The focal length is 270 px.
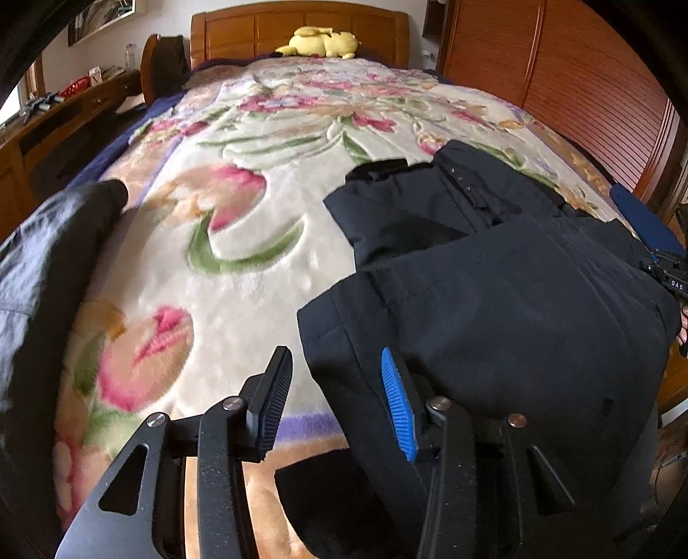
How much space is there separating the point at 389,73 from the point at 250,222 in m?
1.312

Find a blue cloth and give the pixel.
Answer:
(645, 219)

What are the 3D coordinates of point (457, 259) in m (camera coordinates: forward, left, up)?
(0.159, -0.078, 0.019)

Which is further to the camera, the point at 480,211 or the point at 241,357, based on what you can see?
the point at 480,211

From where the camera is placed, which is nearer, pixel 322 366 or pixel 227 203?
pixel 322 366

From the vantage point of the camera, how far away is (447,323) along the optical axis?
13.6cm

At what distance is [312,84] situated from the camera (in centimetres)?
67.8

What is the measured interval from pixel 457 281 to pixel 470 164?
24.1 centimetres

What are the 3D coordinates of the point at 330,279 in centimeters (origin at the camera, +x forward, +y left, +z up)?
(19.2, 0.5, 0.7)

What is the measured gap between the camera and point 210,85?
2.489 feet

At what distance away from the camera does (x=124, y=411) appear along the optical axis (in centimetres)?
10.7

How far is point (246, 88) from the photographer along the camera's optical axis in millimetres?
640

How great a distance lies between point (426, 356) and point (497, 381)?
0.042 m

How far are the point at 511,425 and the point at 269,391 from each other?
0.265 feet

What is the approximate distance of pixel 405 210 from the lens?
218mm

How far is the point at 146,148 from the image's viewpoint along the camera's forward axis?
0.356 m

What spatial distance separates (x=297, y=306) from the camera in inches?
6.81

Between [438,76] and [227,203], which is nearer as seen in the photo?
[227,203]
